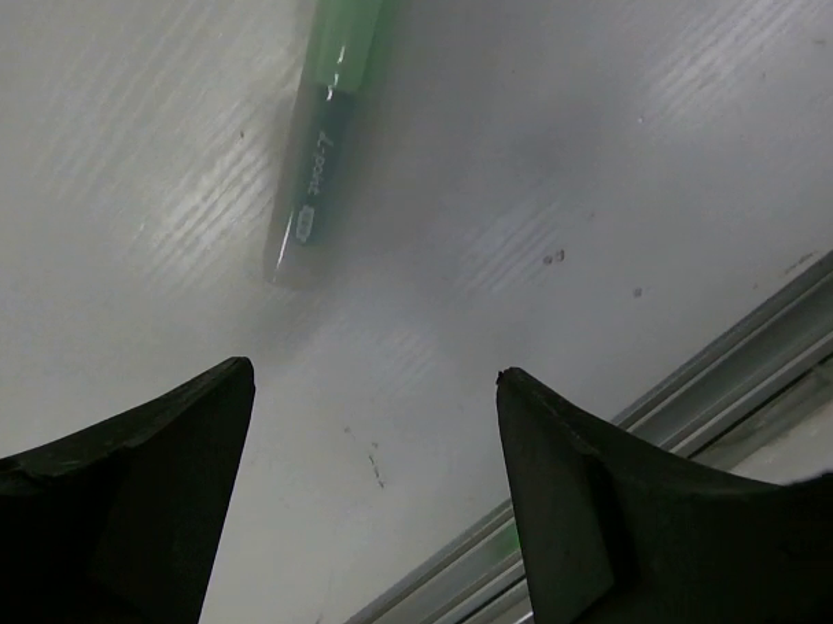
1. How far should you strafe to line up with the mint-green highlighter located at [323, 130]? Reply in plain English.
Lining my fingers up with the mint-green highlighter located at [323, 130] takes a sideways move of 1.8 cm left.
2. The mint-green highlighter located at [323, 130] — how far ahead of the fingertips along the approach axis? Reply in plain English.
The approach-axis offset between the TCP and the mint-green highlighter located at [323, 130] is 7.8 cm.
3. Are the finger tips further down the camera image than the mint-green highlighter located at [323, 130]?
Yes.
